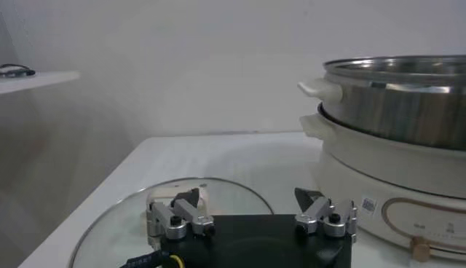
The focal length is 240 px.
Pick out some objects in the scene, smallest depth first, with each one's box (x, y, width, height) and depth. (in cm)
stainless steel steamer pot: [299, 55, 167, 96], 24.1 cm
white electric cooker: [299, 56, 167, 205], 26.6 cm
glass lid: [68, 178, 205, 90], 34.8 cm
white wall shelf: [0, 71, 80, 24], 47.5 cm
black cable: [0, 63, 36, 15], 50.9 cm

